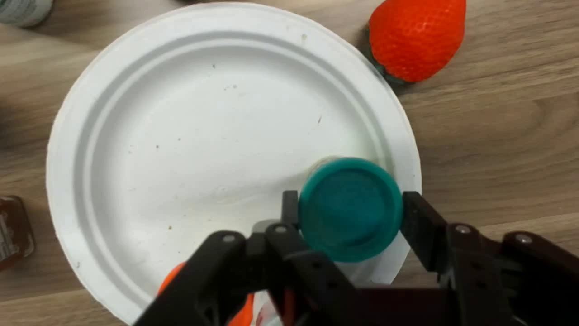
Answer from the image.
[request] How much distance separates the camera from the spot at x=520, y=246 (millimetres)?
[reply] 113
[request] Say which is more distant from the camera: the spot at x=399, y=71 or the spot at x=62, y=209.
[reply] spot at x=62, y=209
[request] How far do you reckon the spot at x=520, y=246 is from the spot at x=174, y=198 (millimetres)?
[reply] 184
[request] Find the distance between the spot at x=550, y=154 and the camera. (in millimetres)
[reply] 207
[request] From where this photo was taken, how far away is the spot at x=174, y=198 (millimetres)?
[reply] 215
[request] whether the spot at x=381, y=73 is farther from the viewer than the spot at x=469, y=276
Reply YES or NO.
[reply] YES
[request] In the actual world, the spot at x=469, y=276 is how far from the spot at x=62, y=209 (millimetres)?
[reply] 213
